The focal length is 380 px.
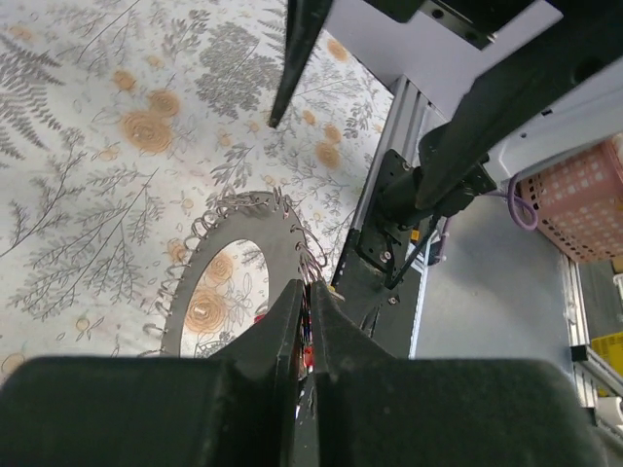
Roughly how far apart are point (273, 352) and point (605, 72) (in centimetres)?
39.7

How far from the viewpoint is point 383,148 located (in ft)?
1.850

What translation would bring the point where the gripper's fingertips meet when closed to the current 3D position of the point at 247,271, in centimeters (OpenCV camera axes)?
(-5.8, 1.3, 20.7)

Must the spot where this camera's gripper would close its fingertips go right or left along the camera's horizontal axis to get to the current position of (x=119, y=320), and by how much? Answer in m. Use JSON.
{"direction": "left", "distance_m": 0.140}

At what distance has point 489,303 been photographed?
579 millimetres

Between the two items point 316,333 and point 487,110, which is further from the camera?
point 487,110

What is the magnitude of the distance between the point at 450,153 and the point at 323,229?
10.67 inches

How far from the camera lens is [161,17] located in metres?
0.408

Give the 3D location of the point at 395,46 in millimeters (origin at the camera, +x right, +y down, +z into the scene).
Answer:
(144, -337, 659)

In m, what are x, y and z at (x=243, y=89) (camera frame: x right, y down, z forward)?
(-0.082, -0.175, 0.441)

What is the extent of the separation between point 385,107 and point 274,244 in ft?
1.646

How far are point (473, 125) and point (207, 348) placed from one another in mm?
255

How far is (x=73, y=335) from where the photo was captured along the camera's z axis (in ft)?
0.847

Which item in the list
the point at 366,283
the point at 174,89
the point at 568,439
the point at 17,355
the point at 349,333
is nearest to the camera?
the point at 568,439

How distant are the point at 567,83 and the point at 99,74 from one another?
1.196 ft

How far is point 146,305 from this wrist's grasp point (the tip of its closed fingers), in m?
0.194

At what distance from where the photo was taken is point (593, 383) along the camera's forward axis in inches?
26.95

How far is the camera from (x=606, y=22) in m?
0.124

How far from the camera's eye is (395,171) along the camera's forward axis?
543 millimetres

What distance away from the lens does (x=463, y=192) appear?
1.297ft

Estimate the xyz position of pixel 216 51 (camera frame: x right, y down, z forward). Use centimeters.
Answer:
(-11.3, -21.9, 43.9)

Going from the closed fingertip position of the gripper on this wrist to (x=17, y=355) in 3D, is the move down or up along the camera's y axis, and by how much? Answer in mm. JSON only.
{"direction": "down", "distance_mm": 56}

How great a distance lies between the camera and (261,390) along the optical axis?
0.149 ft

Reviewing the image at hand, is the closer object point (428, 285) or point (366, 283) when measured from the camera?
point (366, 283)

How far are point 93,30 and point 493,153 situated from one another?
40.2 cm

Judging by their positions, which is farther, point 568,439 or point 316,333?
point 316,333

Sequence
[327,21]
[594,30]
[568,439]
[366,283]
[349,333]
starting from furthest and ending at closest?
[327,21]
[366,283]
[594,30]
[349,333]
[568,439]
